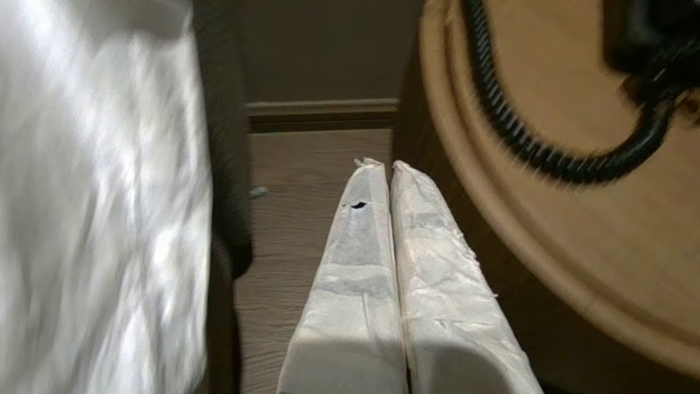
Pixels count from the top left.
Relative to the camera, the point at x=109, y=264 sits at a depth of 24.6 cm.
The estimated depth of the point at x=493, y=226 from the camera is 28.2 cm.
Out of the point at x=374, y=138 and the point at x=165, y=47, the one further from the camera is the point at x=374, y=138.
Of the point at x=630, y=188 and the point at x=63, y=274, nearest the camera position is the point at x=63, y=274.
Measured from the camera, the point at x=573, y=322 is 28.6 cm away.
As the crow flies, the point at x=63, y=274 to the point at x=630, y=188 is 28.9 cm.
